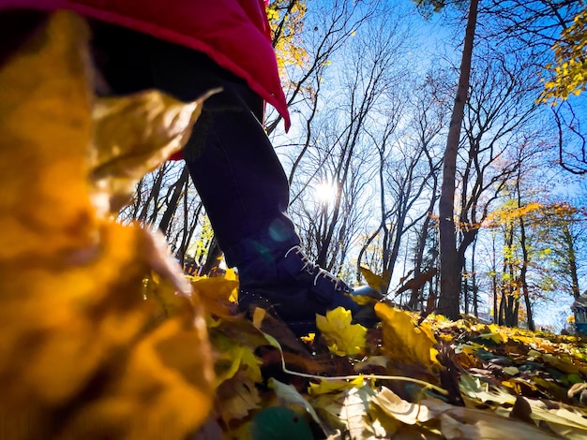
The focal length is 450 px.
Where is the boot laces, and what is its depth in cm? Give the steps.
Pixel: (317, 270)
Edge pixels: (288, 250), (349, 289)
Span in pixels = √((349 - 288)² + (289 - 250)²) = 72 px
Physical span ≈ 11.4 cm
Distance from the camera = focal length · physical span / span in pixels = 450 · 11.4 / 72 = 71.2 cm
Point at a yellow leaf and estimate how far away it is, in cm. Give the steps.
Pixel: (135, 140)
Edge pixels: (92, 195), (213, 90)
Span in pixels = √((213 - 92)² + (195 - 90)²) = 160 px
Physical span ≈ 9.3 cm
Distance from the camera = focal length · physical span / span in pixels = 450 · 9.3 / 160 = 26.2 cm
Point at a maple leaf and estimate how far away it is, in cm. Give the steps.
Pixel: (406, 338)
Edge pixels: (375, 307), (437, 367)
Span in pixels = √((437 - 375)² + (367 - 307)²) = 86 px
Physical span ≈ 10.0 cm
Distance from the camera = focal length · physical span / span in pixels = 450 · 10.0 / 86 = 52.3 cm
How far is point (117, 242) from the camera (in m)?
0.23
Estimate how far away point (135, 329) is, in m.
0.23
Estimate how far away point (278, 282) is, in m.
0.67
